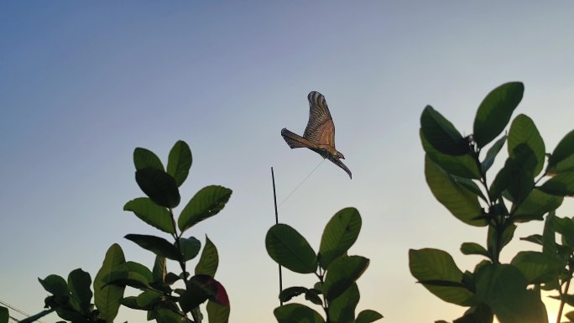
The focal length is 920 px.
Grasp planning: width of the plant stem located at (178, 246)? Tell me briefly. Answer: 0.4 centimetres or so.
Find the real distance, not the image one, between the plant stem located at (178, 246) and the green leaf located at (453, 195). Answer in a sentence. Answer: They're about 34.5 centimetres apart.
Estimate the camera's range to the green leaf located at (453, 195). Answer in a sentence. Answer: It's about 103.6 centimetres away.
